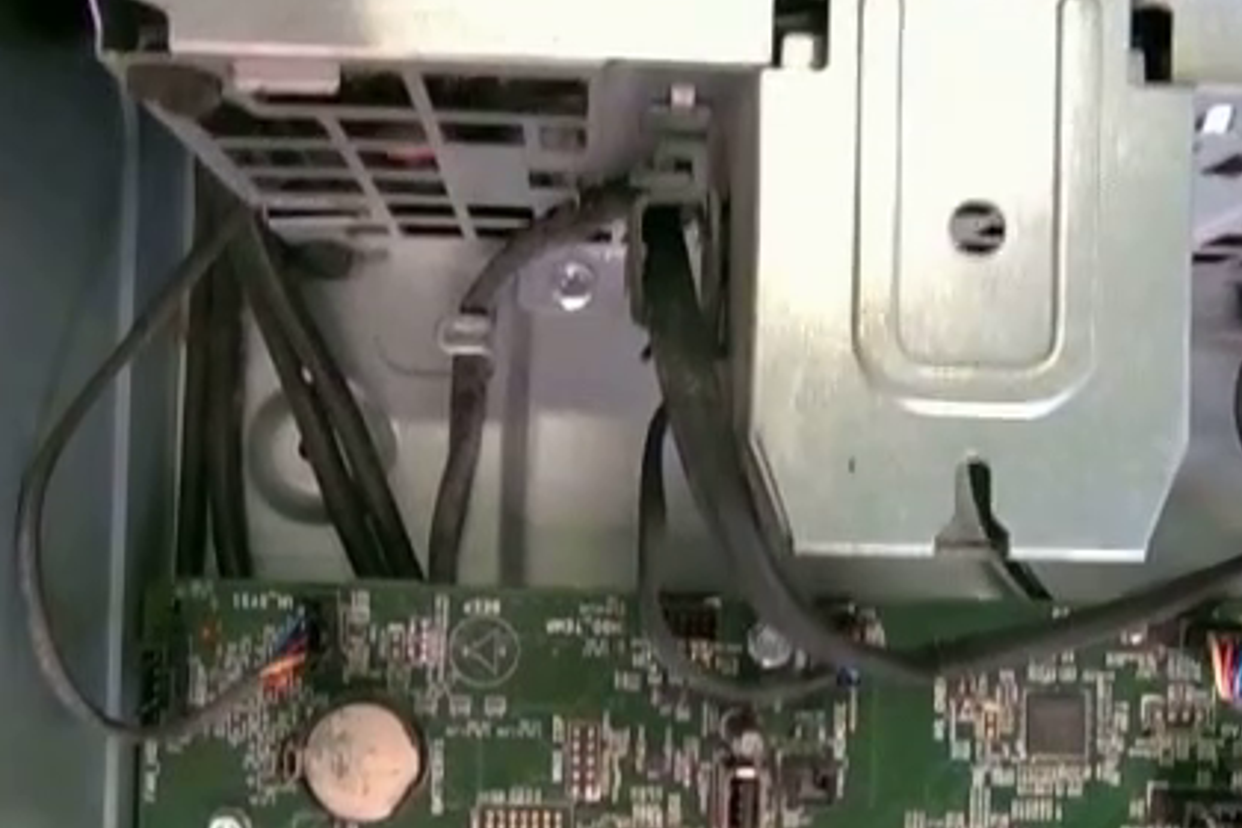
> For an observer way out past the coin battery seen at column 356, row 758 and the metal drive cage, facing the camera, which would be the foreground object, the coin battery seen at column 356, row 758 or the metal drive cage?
The coin battery
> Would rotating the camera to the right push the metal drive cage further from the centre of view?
No
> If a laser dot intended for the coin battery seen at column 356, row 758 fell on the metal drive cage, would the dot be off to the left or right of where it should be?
Right
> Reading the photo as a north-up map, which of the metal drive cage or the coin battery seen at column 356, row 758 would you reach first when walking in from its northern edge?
The metal drive cage
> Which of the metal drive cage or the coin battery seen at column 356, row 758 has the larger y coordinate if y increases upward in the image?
The metal drive cage
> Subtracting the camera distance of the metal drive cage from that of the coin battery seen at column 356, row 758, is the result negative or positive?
Positive
